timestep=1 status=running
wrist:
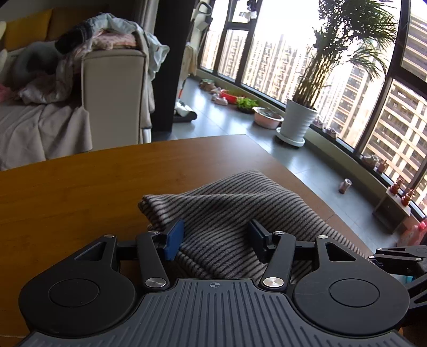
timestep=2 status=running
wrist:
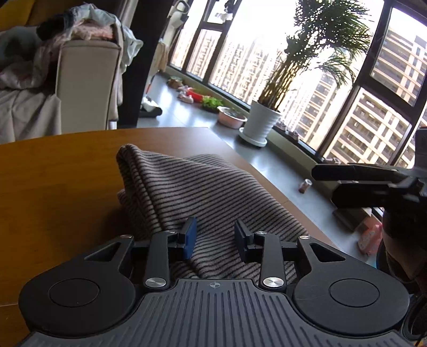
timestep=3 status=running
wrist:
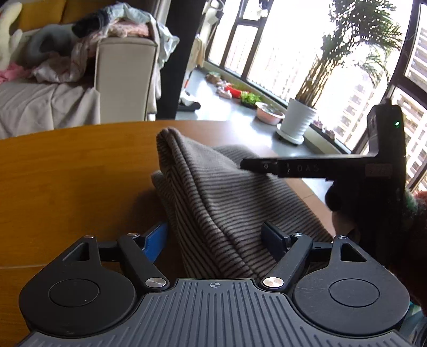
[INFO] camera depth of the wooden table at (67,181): 21 centimetres
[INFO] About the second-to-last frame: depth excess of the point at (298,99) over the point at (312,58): 40 centimetres
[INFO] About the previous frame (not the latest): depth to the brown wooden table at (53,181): 19 centimetres
